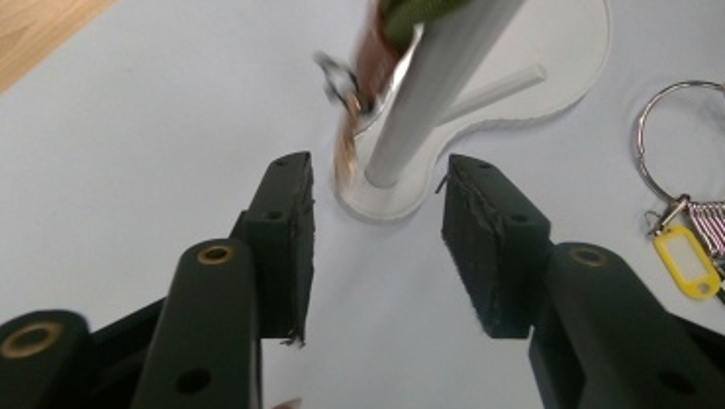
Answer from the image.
The segment joining the small coppery fob near (369, 79) and the surface at (343, 204) has a length of 12.0 cm.
Comparing the small coppery fob near (369, 79) with the surface at (343, 204), the object at greater depth is the surface at (343, 204).
A string stretched from the surface at (359, 253) to the surface at (112, 222) would measure 14.3 cm.
Seen from the camera, the surface at (51, 165) lies at a depth of 24.1 cm.
